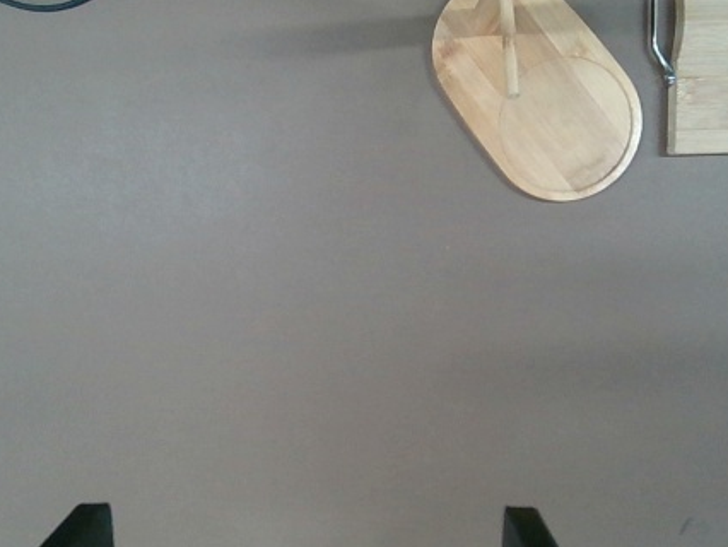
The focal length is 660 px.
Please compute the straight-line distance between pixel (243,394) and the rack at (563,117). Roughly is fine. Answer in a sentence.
I'd say 39 centimeters.
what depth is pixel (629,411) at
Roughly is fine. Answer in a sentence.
Its depth is about 64 centimeters.
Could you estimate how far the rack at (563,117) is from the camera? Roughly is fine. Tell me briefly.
About 60 centimeters from the camera.
